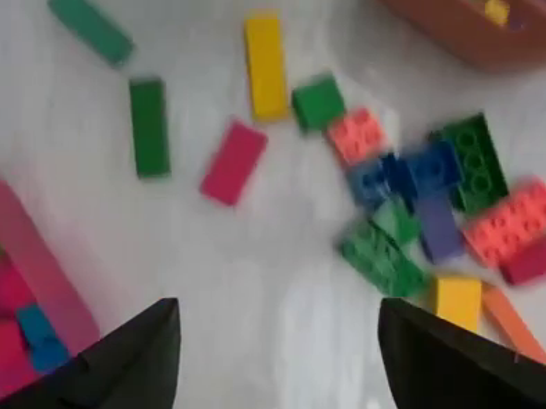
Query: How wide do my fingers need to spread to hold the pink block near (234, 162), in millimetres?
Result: 29 millimetres.
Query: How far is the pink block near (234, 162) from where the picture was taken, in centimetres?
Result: 33 centimetres.
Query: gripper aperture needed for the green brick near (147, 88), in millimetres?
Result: 25 millimetres.
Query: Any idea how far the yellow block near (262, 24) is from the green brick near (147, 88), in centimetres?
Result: 10 centimetres.
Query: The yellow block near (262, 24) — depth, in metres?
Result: 0.32 metres.
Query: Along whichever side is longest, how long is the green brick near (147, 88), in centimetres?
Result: 7 centimetres.
